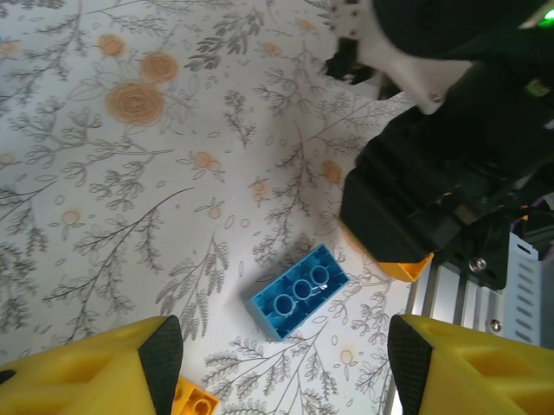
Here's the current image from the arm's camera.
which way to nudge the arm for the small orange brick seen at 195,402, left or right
left

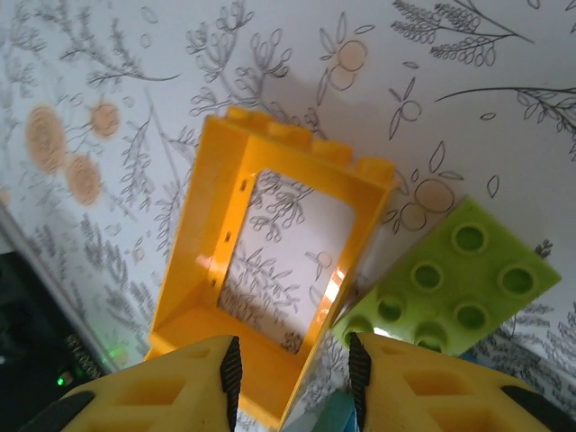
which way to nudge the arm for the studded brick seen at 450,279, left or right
right

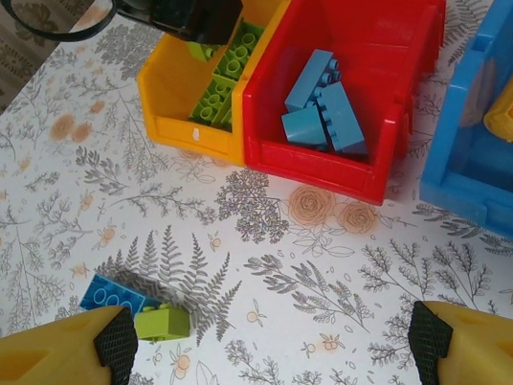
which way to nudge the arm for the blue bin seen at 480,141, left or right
right

